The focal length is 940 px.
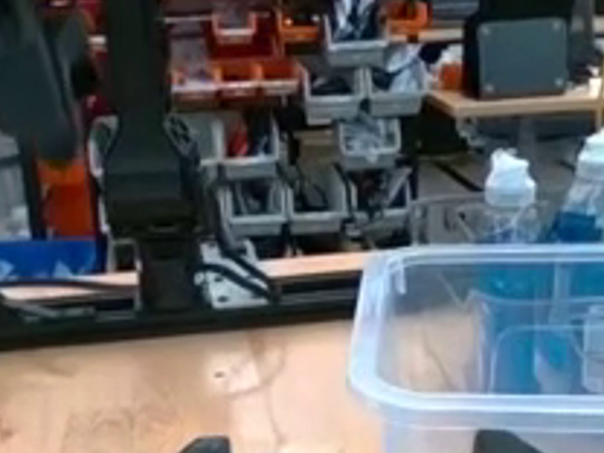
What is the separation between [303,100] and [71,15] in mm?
2019

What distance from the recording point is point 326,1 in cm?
236.9

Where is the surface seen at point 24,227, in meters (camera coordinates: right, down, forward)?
(-0.872, 0.008, 2.916)

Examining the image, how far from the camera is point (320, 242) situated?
2.460 metres

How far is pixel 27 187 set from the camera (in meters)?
2.805

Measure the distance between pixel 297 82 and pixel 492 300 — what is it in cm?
193.6

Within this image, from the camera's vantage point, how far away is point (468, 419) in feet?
1.033

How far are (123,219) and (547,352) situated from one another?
1.266 ft

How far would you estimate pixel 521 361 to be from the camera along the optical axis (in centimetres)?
50.7

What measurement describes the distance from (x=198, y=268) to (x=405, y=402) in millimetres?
494

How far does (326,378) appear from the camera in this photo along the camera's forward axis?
2.271 ft

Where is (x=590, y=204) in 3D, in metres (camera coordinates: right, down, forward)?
(0.185, -0.013, 0.620)

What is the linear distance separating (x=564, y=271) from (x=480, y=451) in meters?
0.400

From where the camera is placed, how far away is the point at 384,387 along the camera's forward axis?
331 millimetres

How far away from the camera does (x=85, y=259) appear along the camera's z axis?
102.82 inches

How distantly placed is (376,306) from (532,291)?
113mm

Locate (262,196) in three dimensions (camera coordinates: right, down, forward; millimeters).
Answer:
(-105, -74, 2458)

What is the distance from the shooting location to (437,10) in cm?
260.1
